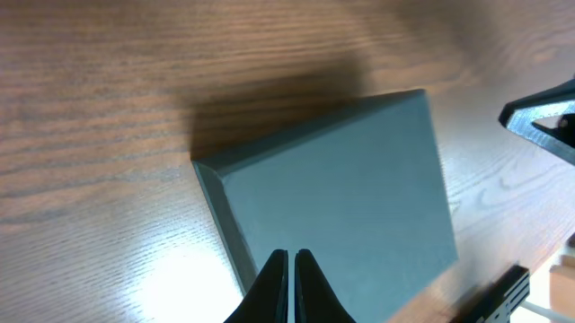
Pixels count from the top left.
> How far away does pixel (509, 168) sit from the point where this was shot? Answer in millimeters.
533
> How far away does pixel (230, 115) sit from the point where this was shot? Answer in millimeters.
262
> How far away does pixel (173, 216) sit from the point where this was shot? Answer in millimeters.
245
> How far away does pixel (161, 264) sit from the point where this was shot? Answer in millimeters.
244
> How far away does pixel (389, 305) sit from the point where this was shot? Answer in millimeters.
265
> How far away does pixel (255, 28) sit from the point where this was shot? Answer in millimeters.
266
